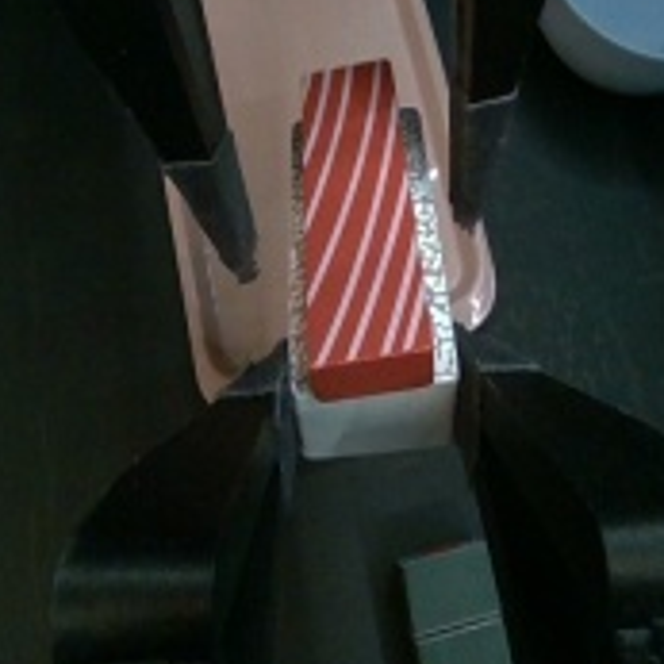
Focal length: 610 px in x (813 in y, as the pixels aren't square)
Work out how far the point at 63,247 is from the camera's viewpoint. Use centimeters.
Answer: Roughly 33.0 cm from the viewpoint.
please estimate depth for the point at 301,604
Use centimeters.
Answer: Looks like 28.8 cm.
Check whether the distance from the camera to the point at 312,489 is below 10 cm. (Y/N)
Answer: N.
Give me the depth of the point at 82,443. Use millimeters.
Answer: 307 mm.
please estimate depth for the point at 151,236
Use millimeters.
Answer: Depth: 331 mm.
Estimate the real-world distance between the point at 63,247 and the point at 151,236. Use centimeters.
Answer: Just about 4.8 cm.
